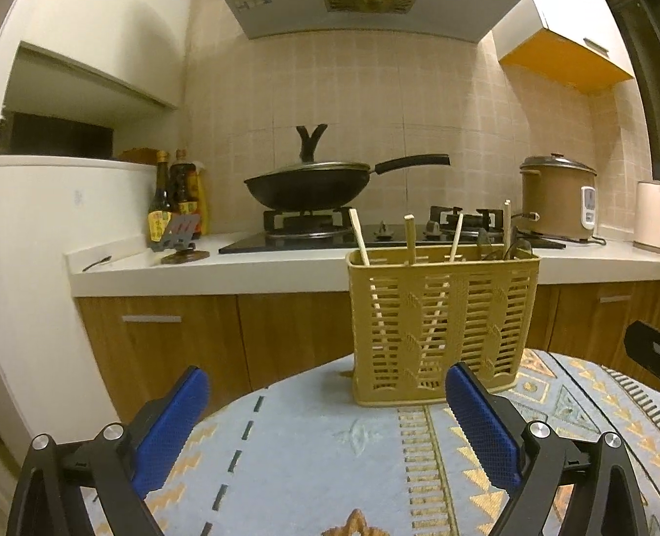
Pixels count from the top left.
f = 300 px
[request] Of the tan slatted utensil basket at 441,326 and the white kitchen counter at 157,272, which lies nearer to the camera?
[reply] The tan slatted utensil basket is nearer.
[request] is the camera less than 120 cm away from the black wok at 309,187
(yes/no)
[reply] Yes.
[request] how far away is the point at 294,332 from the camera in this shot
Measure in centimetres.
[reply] Looks like 47.4 cm.
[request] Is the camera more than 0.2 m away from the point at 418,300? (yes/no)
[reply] Yes.
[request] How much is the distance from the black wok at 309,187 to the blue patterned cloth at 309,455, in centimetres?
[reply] Approximately 52.2 cm.
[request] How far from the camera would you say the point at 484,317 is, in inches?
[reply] 9.6 in or so.
